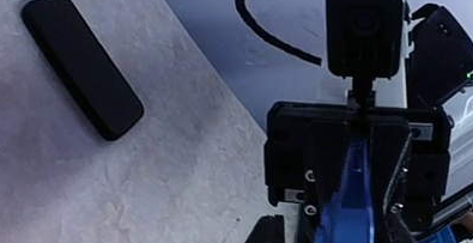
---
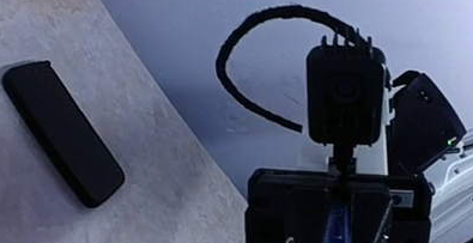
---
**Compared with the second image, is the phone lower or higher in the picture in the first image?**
Higher

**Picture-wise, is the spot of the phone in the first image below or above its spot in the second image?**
Above

